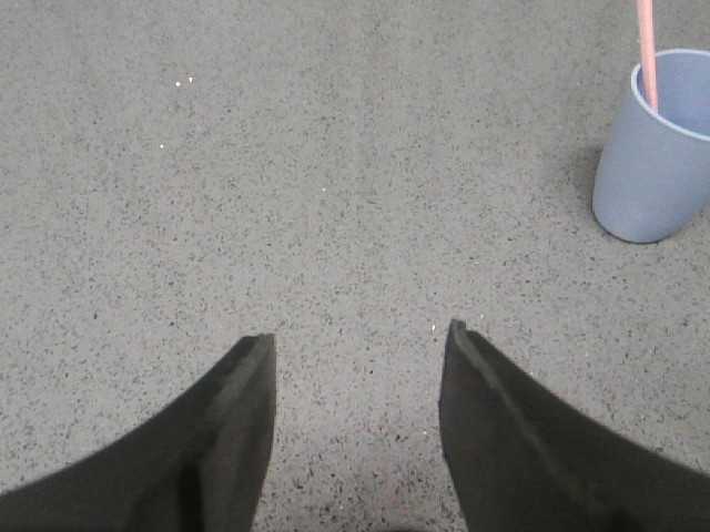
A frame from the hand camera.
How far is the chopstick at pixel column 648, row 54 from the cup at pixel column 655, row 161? 59 mm.
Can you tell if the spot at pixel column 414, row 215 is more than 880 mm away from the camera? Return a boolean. False
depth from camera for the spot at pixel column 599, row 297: 344 mm.
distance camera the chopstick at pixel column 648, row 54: 303 mm.
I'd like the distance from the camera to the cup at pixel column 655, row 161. 304 mm.
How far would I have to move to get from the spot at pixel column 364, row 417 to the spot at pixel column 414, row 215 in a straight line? 147 mm.
